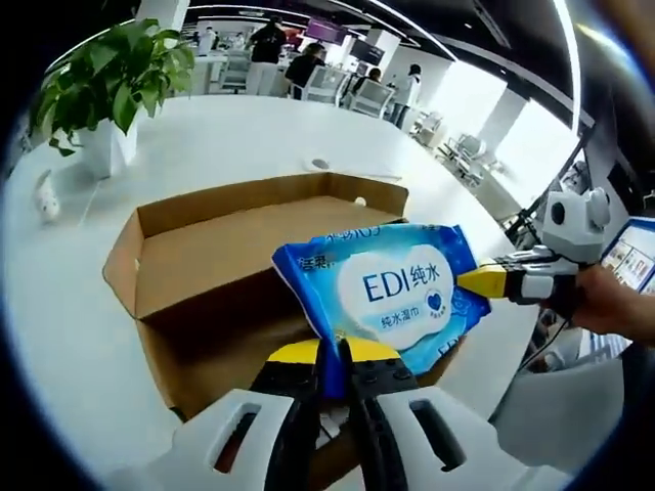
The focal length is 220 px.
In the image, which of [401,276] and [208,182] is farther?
[208,182]

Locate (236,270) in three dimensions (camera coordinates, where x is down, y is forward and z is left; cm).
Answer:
(2.0, 15.5, 7.6)

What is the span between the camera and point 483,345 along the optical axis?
0.290m

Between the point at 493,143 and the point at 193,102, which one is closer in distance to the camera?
the point at 193,102

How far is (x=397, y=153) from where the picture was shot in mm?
716

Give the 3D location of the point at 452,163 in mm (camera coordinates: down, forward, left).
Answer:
(-1582, 3575, -2294)

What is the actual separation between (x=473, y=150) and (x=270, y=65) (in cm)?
372.1

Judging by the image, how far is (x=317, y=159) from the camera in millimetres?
477

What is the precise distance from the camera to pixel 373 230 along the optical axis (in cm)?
15.2

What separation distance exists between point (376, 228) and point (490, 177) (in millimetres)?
2430

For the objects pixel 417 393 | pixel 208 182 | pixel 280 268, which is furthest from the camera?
pixel 208 182

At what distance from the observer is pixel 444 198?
60.6 cm

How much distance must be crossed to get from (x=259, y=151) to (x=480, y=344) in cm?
58.0

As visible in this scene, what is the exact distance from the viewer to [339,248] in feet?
0.452

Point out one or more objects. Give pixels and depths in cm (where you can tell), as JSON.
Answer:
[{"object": "potted plant", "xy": [102, 92]}, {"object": "open cardboard box", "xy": [194, 256], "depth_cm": 16.8}]

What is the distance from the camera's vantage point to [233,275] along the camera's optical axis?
0.148 meters

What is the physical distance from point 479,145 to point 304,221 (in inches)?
174.19

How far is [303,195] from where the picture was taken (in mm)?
341
